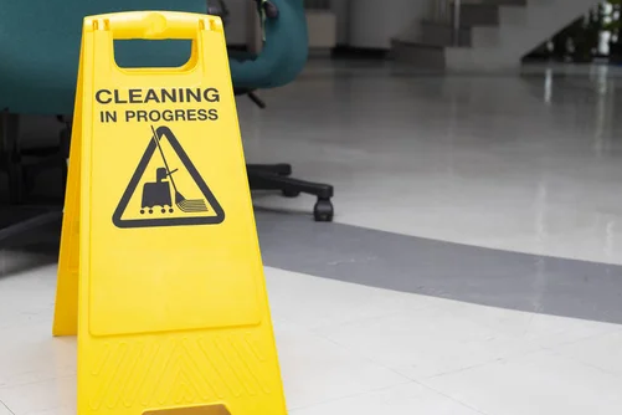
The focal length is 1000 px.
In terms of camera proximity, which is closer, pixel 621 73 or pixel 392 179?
pixel 392 179

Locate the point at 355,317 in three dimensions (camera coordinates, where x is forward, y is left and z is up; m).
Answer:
(2.13, -0.10, -0.23)

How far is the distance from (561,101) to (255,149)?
11.1 ft

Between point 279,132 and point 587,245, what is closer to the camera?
point 587,245

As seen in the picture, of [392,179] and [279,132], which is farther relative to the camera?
[279,132]

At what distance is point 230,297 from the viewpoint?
1639 millimetres

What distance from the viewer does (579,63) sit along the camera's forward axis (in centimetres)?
1167

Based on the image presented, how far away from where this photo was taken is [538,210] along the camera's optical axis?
3.30 m

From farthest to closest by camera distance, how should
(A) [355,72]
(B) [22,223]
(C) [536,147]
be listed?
(A) [355,72]
(C) [536,147]
(B) [22,223]

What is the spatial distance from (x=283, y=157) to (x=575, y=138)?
172cm

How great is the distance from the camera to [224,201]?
5.48ft

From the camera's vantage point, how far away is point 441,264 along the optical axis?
2590 millimetres

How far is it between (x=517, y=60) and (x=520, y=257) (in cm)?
810

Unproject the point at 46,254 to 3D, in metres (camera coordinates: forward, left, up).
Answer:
(2.61, 0.69, -0.12)

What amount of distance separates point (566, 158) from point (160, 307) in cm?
318

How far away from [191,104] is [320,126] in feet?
12.0

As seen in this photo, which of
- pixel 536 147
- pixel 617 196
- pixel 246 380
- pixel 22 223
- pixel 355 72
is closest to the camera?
pixel 246 380

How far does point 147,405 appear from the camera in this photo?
1.56 metres

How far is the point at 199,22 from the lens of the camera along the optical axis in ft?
5.66

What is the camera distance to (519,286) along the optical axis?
240 cm

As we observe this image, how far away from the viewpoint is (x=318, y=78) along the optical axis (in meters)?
8.44

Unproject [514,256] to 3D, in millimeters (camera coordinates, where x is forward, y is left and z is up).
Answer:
(2673, -544, -131)

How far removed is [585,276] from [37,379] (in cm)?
138
